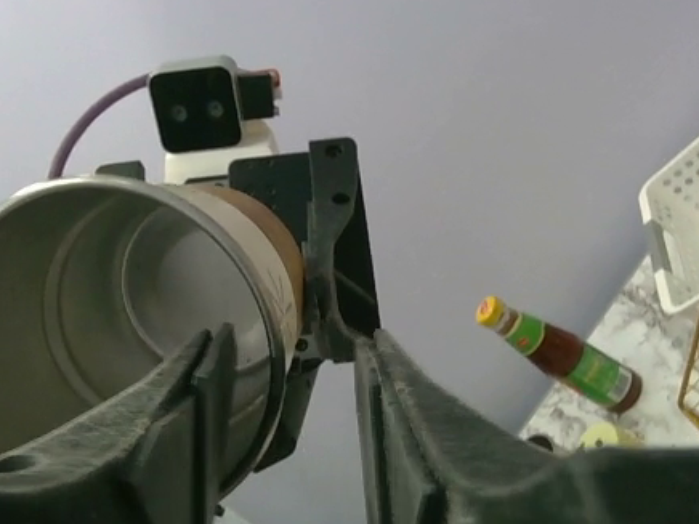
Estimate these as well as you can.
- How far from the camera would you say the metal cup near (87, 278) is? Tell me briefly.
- Somewhere near 17.8 centimeters.
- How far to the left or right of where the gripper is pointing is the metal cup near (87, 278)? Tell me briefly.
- About 6.1 centimeters left, I think.
